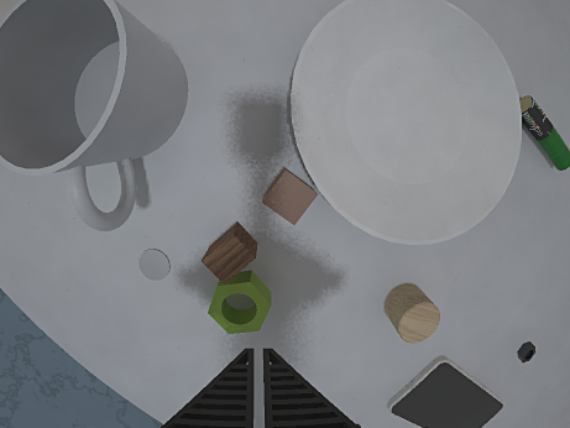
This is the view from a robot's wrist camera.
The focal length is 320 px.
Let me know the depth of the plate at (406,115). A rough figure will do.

Maybe 20 cm.

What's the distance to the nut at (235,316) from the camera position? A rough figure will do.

That's 22 cm.

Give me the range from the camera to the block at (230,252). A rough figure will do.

The block at (230,252) sits about 19 cm away.

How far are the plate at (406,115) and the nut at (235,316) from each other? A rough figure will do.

Roughly 18 cm.

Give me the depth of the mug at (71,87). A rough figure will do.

It's about 18 cm away.

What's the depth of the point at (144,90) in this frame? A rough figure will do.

12 cm, roughly.

